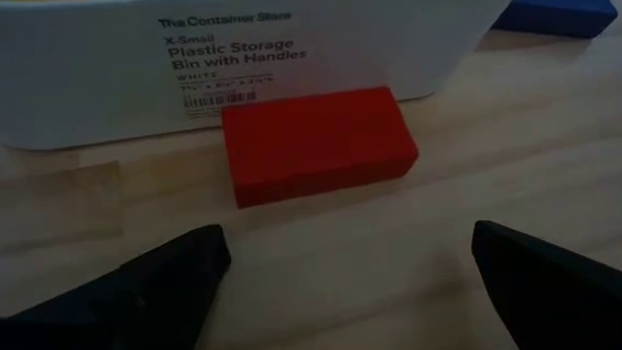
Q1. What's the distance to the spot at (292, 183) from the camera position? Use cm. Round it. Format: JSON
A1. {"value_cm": 11}

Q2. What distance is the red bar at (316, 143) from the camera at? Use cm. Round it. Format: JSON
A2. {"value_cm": 11}

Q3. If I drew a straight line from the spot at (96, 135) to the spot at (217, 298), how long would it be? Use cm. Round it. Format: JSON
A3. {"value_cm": 7}

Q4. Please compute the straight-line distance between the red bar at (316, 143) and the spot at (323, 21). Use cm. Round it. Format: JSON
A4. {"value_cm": 4}

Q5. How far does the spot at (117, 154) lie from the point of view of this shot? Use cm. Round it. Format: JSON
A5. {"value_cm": 12}

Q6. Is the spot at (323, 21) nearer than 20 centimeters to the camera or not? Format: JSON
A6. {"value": true}

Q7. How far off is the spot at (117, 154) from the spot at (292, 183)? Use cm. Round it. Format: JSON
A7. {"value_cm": 6}

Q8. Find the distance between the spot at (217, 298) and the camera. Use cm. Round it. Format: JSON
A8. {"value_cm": 10}

